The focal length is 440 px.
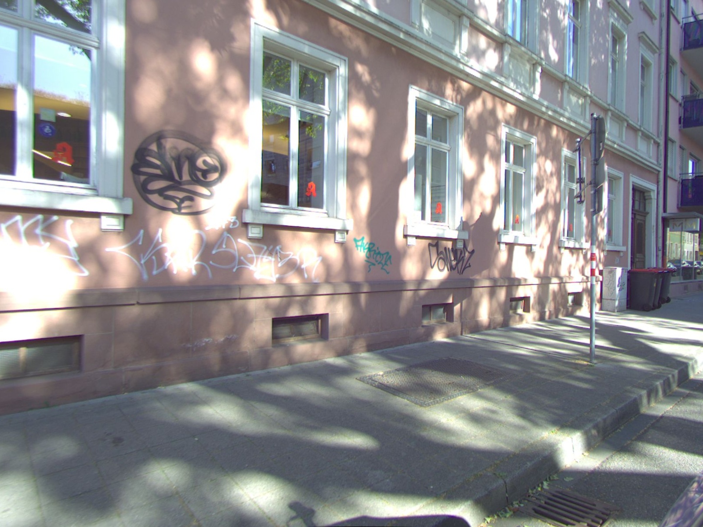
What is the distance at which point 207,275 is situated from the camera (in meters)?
4.41

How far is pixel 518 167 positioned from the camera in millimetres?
8529

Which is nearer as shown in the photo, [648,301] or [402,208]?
[402,208]

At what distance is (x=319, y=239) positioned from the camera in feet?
17.3

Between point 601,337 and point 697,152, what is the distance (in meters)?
15.2

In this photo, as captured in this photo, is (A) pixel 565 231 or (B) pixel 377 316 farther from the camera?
(A) pixel 565 231

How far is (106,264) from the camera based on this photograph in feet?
12.6

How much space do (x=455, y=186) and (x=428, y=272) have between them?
5.06 feet

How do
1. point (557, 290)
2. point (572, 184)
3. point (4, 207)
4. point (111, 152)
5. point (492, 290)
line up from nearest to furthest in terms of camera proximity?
point (4, 207)
point (111, 152)
point (492, 290)
point (557, 290)
point (572, 184)

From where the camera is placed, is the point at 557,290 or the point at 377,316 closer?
the point at 377,316

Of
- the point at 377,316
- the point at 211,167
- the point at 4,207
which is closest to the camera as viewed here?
the point at 4,207

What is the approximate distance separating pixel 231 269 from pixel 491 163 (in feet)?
16.8

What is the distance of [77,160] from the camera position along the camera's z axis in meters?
3.81

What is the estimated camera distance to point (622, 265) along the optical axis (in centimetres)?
1066

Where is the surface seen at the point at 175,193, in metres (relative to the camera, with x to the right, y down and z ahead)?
(-1.67, -0.65, 4.19)

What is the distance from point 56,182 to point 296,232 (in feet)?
7.54

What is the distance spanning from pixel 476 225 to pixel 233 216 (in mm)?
4347

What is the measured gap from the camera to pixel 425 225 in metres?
6.39

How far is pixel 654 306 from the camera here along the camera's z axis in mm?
11065

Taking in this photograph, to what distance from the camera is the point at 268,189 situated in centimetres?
915

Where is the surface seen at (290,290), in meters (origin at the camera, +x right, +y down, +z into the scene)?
(-0.68, 0.29, 4.91)

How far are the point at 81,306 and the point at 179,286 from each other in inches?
31.3

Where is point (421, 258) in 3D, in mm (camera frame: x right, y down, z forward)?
(1046, -79, 6478)
